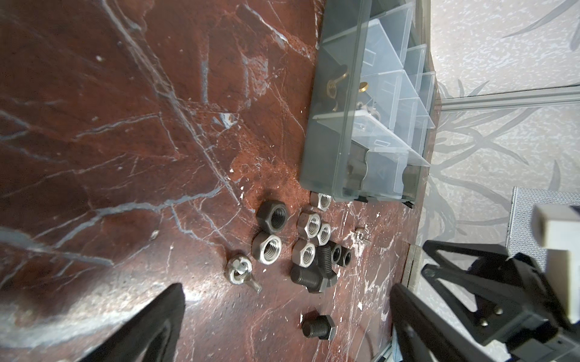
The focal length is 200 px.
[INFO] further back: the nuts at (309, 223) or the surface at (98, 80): The nuts at (309, 223).
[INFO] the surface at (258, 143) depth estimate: 16.0 cm.
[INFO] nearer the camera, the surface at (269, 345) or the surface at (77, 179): The surface at (77, 179).
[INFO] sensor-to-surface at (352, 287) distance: 33.5 cm.
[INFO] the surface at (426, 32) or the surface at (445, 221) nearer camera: The surface at (426, 32).
